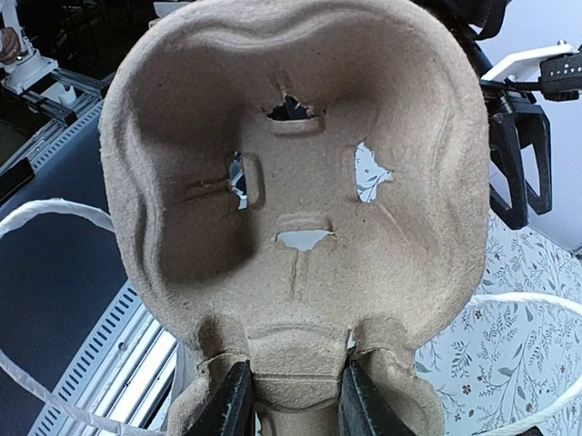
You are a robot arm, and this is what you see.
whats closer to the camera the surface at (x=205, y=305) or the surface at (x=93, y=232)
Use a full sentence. Between the surface at (x=205, y=305) and the surface at (x=93, y=232), the one more in the foreground is the surface at (x=205, y=305).
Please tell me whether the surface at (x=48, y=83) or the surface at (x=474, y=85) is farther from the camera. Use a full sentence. For the surface at (x=48, y=83) versus the surface at (x=474, y=85), the deeper object is the surface at (x=48, y=83).
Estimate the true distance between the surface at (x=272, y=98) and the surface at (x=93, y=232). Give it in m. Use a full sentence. The estimated distance from the surface at (x=93, y=232) to the surface at (x=272, y=98) is 0.450 m.
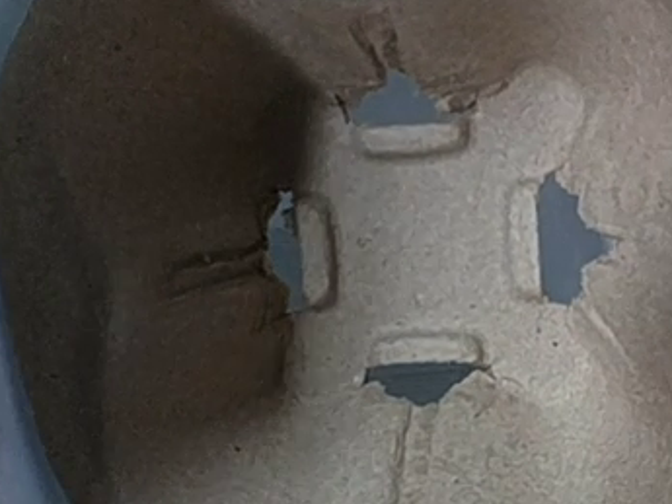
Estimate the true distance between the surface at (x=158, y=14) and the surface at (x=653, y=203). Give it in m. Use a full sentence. The estimated distance from the surface at (x=653, y=203) to the surface at (x=158, y=14) is 0.076 m.
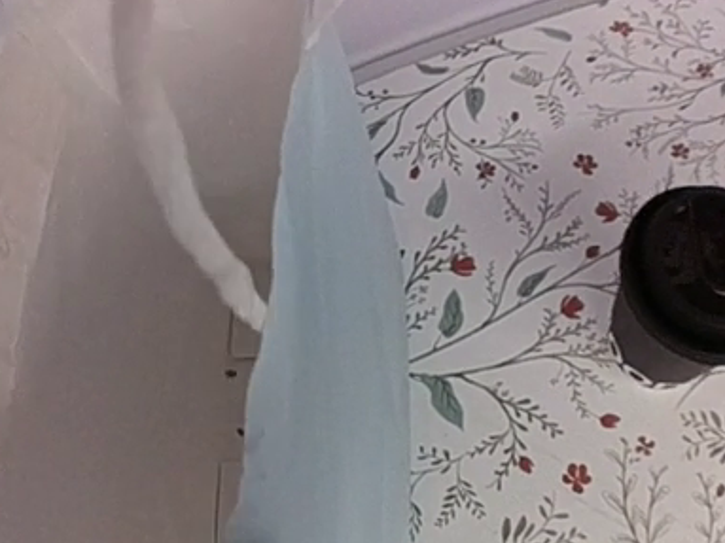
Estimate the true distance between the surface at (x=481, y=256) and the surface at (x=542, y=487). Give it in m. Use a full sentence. The estimated distance from the surface at (x=542, y=487) to the surface at (x=481, y=256) is 0.150 m.
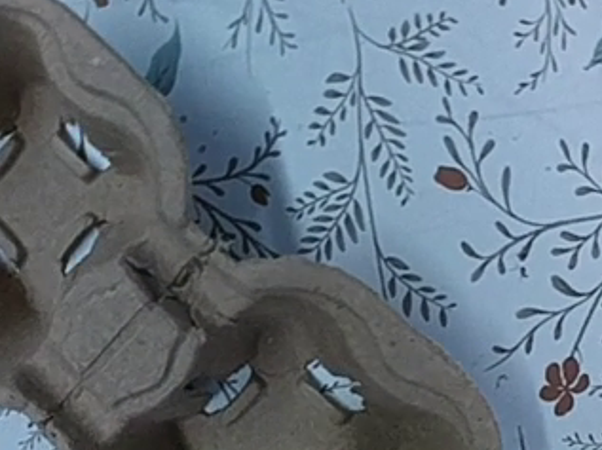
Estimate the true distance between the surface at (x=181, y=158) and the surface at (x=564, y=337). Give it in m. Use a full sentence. The estimated distance from the surface at (x=564, y=337) to the surface at (x=181, y=158) is 0.135 m.
